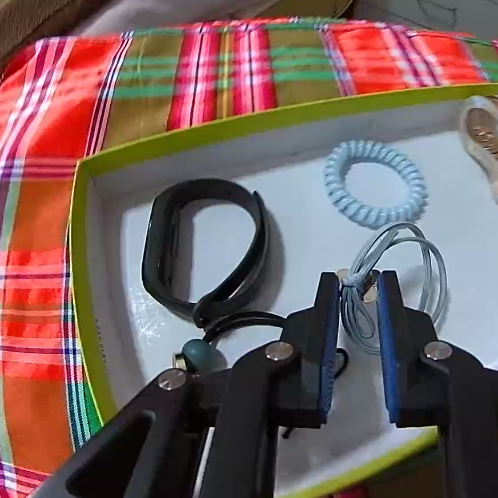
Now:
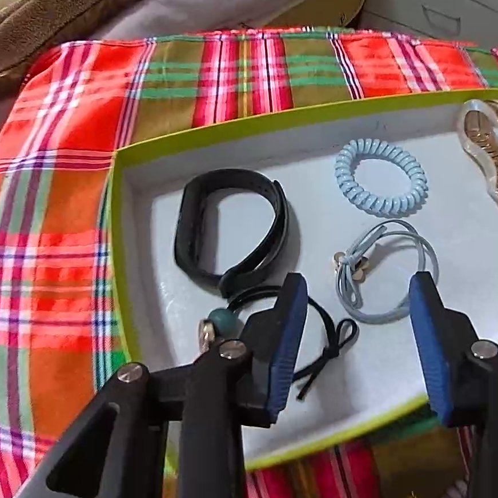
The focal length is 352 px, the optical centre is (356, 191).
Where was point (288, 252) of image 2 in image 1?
[270, 273]
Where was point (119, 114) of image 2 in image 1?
[90, 117]
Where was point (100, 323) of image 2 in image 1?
[71, 351]
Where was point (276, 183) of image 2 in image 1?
[256, 194]
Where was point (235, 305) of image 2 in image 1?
[212, 335]
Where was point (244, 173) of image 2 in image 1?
[219, 183]
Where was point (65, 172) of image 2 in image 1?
[34, 183]
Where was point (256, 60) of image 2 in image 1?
[238, 54]
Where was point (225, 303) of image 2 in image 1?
[201, 333]
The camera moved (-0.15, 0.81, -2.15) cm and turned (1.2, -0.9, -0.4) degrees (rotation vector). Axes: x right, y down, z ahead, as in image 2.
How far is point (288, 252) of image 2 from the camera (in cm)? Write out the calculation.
In image 1: (270, 273)
Lens distortion: small
Without the rotation = (270, 273) rotated by (-1.2, 0.9, 0.4) degrees = (275, 280)
Disparity in y = 280 - 252 = 28 px
Pixels from centre = 280 - 191 = 89 px
Depth = (focal length · move down - pixels from centre · move ahead) / disparity = (352 · 0.81 - 89 · (-2.15)) / 28 = (285.12 - (-191.35)) / 28 = 476.47 / 28 = 17.0 cm
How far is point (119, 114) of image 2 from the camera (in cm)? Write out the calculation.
In image 1: (90, 117)
Lens distortion: too large to triangulate
Estimated depth ≈ 18.8 cm
